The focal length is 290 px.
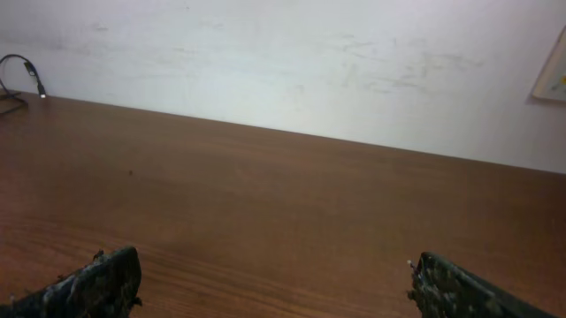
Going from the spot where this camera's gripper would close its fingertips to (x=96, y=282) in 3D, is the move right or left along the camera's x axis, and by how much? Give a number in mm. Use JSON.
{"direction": "left", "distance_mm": 46}

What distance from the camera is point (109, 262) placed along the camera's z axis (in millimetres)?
78

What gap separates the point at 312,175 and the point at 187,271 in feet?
0.83

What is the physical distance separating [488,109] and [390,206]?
0.30 metres

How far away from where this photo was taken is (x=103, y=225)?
1.123 ft

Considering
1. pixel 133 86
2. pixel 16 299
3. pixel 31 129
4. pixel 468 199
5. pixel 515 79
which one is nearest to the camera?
pixel 16 299

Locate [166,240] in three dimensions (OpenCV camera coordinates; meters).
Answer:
(-0.131, 0.094, 0.329)

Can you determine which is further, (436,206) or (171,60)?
(171,60)

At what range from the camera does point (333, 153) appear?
1.834ft

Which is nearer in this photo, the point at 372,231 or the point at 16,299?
the point at 16,299

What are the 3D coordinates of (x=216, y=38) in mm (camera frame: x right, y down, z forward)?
(-130, -243, 577)

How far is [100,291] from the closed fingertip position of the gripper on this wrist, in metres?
0.05

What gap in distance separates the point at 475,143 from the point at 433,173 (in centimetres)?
13.6

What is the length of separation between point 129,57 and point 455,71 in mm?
669

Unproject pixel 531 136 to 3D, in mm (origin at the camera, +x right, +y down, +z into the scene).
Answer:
(479, -42, 541)

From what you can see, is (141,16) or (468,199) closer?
(468,199)

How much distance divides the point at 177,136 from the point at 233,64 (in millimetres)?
187

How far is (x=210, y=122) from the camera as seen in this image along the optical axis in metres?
0.65

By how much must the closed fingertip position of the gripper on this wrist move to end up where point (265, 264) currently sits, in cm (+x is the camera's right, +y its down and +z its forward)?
(-1.6, 8.0, 21.5)

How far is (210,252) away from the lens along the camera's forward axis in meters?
0.32

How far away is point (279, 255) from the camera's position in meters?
0.32

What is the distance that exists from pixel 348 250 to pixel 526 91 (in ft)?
1.50

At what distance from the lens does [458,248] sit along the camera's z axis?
35.3 cm

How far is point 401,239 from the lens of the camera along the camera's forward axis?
1.180ft

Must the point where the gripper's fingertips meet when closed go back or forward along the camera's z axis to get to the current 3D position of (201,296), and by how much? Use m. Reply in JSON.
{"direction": "forward", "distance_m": 0.176}

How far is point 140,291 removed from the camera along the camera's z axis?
0.885 ft

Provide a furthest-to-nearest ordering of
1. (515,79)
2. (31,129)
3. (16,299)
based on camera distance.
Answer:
(31,129) > (515,79) > (16,299)
